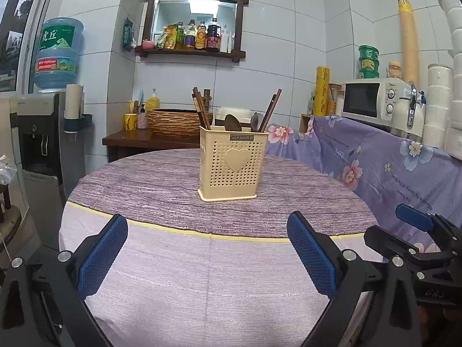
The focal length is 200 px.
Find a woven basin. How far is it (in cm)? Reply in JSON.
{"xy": [176, 123], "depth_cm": 98.3}
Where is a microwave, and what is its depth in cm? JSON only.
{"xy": [369, 99], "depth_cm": 76.3}
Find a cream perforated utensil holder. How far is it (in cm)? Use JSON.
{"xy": [231, 157], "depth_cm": 40.5}
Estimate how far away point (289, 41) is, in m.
1.250
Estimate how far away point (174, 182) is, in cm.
50.7
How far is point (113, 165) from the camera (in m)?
0.575
